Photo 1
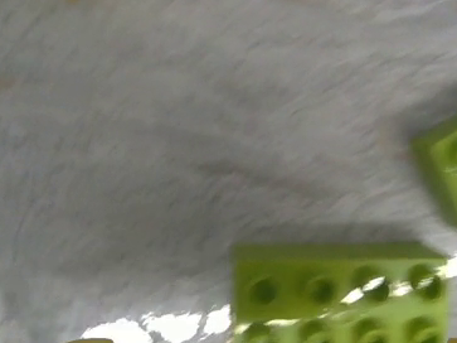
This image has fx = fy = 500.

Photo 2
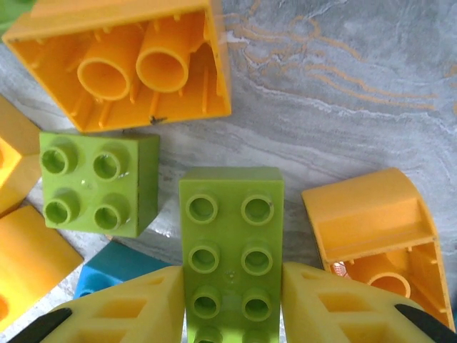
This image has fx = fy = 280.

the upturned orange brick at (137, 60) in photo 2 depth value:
0.074 m
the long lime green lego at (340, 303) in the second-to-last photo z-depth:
0.137 m
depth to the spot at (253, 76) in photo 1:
0.149 m
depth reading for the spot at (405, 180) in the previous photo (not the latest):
0.154 m
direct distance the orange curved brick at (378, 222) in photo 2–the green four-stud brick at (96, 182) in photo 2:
0.086 m
